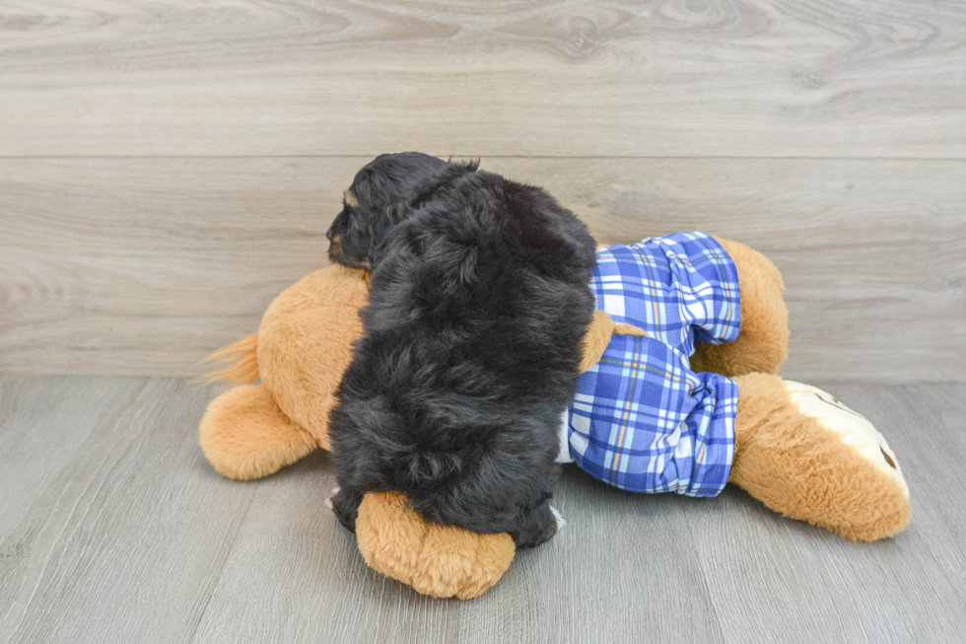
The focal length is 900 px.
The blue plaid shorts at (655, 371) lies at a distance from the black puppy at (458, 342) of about 143 millimeters.
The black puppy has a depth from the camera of 501 millimeters.
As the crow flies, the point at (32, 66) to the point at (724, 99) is 514 millimeters.
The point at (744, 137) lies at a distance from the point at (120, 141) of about 473 millimeters.
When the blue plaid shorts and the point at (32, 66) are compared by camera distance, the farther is the point at (32, 66).
